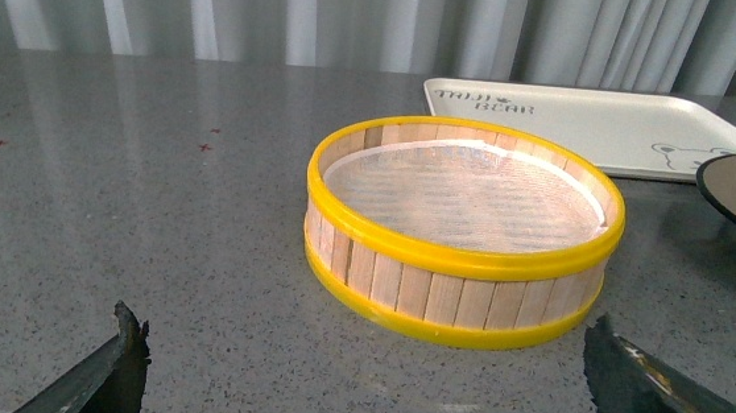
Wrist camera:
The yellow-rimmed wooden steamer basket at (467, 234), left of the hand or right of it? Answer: right
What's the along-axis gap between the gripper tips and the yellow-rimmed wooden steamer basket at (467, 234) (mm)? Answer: 245
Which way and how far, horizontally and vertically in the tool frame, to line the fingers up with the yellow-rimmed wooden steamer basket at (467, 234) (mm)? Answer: 101 right / 116 down
